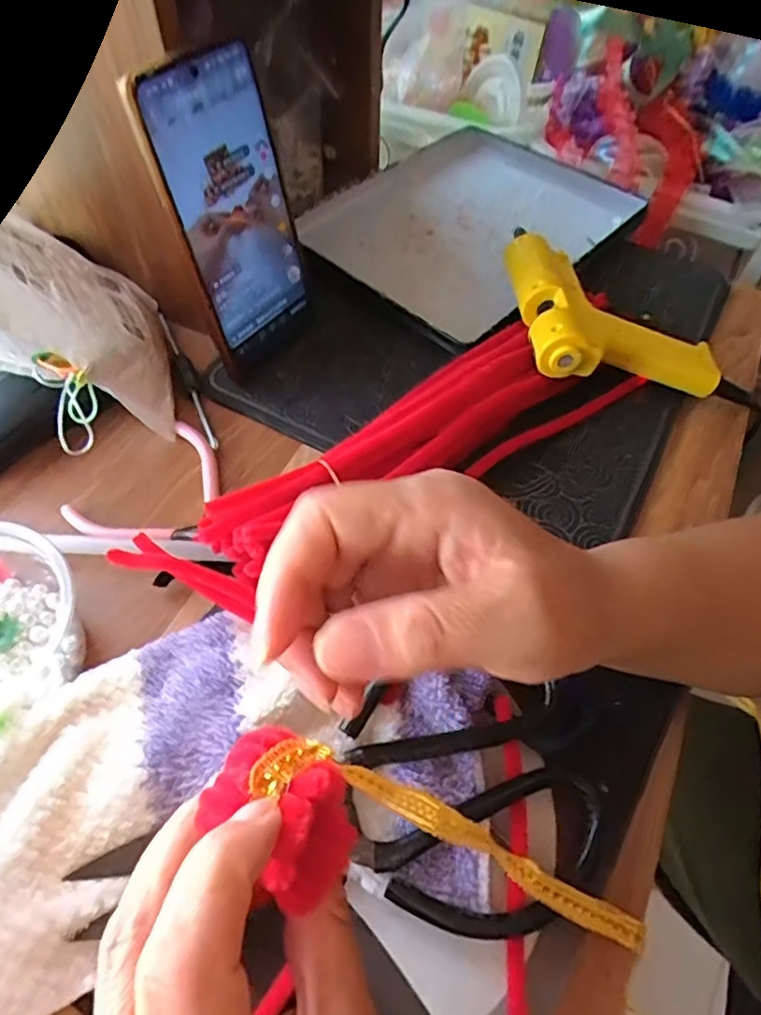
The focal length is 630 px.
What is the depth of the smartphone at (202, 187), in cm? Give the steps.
Edges: (173, 54), (279, 342)
Physical size across the view ≈ 16.5 cm
Apparent size = √((279 − 173)² + (342 − 54)²) = 307 px
Distance from the camera = focal length × physical size / apparent size = 630 × 16.5 / 307 = 33.9 cm
